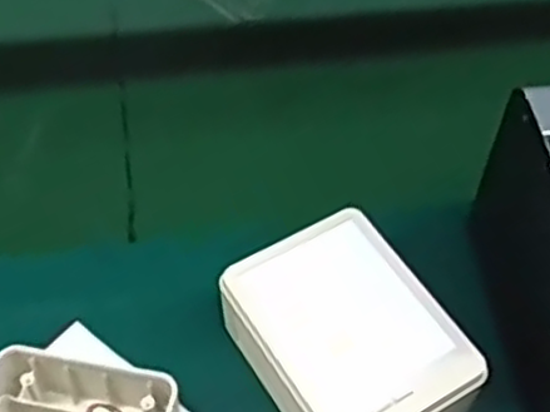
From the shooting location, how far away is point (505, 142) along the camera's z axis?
0.505 m

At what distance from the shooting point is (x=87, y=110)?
0.682m

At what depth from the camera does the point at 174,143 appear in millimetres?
645

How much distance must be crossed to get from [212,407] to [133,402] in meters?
0.048

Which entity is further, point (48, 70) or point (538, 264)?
point (48, 70)

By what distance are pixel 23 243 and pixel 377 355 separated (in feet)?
0.942

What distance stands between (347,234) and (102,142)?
0.751 feet

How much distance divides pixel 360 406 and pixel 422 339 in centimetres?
5.7

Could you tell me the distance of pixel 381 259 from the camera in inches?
20.60

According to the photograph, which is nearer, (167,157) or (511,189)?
(511,189)

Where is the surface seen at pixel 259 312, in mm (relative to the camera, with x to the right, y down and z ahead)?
(-8, 61, 494)

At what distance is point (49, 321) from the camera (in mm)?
547

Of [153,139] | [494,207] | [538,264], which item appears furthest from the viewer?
[153,139]

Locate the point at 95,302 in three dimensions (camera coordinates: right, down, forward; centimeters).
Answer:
(-11.3, 6.1, 55.1)

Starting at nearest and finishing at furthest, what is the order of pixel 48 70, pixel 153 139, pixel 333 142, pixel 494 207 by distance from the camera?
pixel 494 207 < pixel 333 142 < pixel 153 139 < pixel 48 70

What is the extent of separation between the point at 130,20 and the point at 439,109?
12.12 inches

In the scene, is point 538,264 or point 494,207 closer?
point 538,264

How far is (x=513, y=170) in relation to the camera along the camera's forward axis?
0.491m

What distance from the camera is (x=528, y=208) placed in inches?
18.47

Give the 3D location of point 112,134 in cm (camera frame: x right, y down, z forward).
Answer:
(-12.5, -5.5, 66.8)

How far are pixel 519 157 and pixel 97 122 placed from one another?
33.8cm

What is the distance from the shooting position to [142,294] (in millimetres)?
556

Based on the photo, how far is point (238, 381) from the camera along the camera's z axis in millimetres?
528
